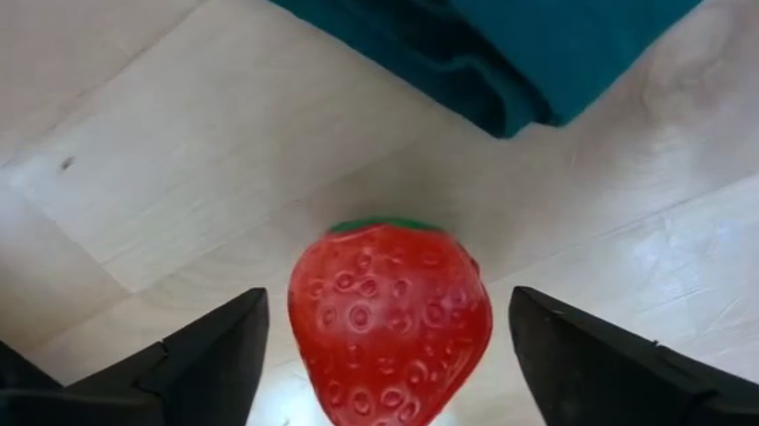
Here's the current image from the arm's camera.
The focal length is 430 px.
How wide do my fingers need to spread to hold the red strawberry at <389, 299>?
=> 4.0 cm
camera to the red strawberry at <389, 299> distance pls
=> 8.3 cm
